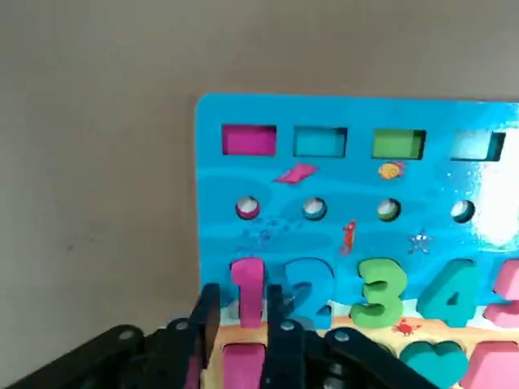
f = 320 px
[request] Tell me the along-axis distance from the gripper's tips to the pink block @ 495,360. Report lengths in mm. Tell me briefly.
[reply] Looks like 23 mm.
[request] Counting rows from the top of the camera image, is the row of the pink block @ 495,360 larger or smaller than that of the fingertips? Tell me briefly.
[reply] The row number is larger for the pink block @ 495,360.
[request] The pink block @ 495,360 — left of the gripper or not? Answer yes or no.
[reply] no
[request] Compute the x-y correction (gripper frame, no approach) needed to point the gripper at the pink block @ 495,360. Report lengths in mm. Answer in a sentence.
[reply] The gripper should go 145 mm right and 47 mm down.
